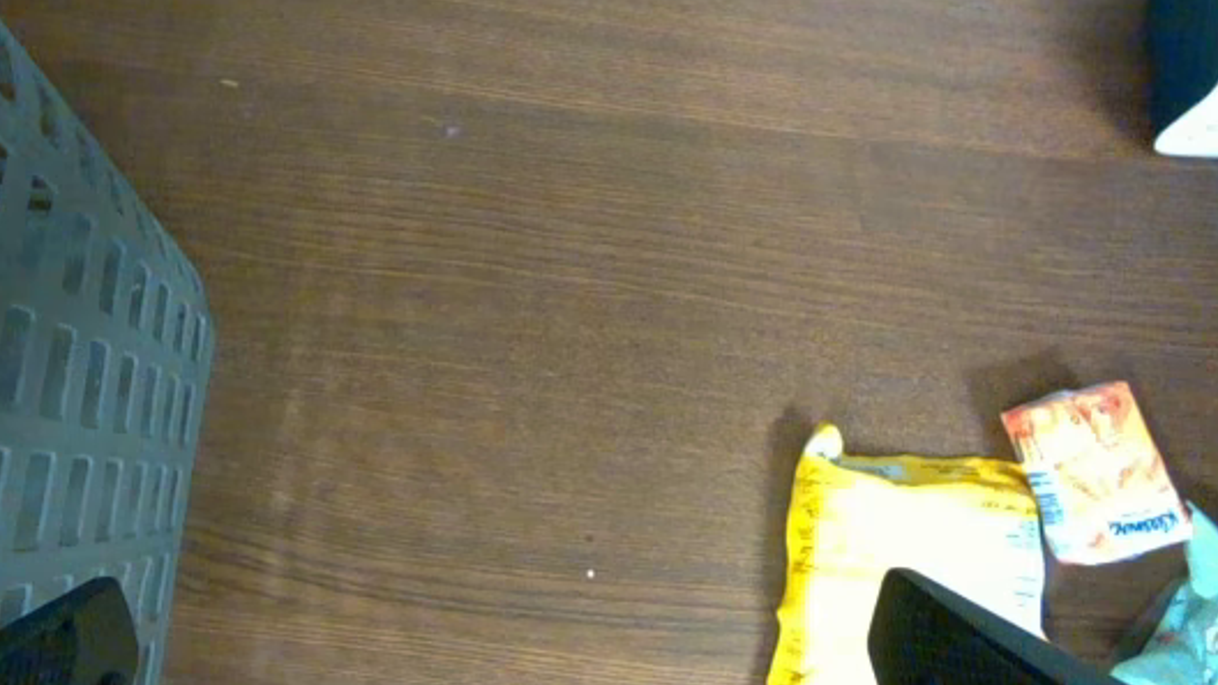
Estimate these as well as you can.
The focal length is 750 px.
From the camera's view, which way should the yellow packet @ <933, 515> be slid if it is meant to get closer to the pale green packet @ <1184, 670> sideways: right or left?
right

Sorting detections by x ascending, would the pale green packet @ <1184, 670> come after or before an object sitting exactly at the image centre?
after

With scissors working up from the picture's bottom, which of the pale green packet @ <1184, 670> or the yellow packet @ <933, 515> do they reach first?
the pale green packet

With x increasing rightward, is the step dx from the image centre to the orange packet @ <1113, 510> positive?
yes

